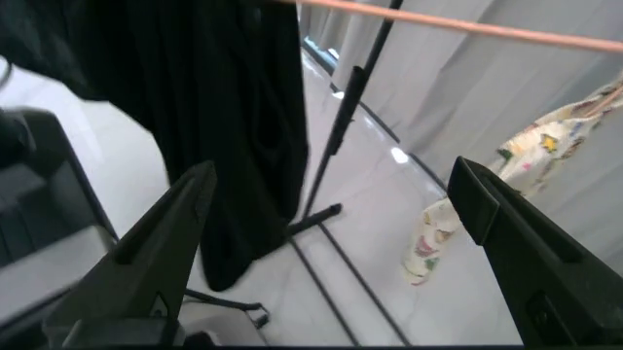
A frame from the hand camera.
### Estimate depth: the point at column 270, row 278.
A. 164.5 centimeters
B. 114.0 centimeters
B

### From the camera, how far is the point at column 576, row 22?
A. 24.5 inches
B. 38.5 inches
B

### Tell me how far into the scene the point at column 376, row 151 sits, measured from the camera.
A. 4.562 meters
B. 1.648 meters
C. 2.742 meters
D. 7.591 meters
B

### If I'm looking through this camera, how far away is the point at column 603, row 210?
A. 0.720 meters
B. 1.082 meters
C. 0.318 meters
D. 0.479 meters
B

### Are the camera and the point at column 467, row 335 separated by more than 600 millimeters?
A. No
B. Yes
B

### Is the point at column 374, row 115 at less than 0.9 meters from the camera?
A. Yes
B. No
B

